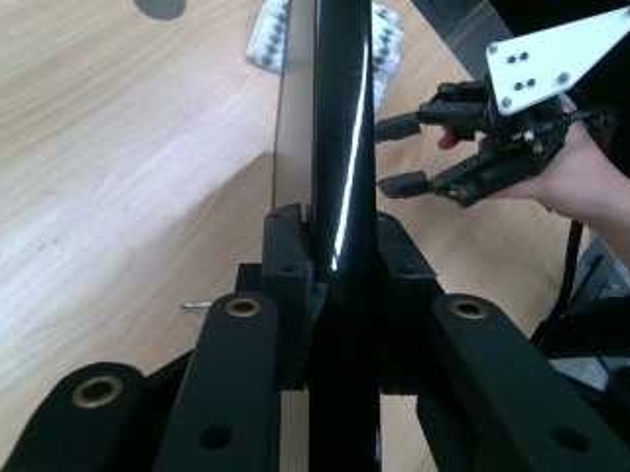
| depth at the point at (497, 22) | 150.2 cm |
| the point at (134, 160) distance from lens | 34.8 cm |
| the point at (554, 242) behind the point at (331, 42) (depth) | 43.1 cm |
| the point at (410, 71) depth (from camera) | 48.4 cm |
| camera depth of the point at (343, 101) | 9.3 cm |
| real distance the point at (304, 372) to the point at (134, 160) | 31.7 cm |
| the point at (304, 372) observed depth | 8.3 cm |
